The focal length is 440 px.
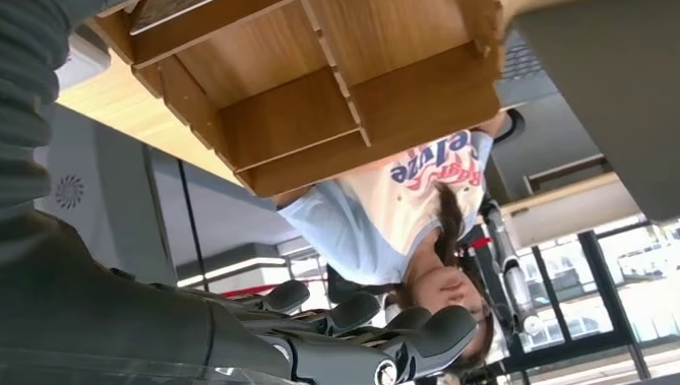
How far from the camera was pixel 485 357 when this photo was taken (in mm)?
960

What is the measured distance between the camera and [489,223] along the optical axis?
2203mm

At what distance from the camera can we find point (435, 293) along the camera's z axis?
37.06 inches

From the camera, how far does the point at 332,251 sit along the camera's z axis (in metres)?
0.89

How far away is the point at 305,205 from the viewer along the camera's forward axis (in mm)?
859

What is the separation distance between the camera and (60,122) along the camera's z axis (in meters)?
1.24
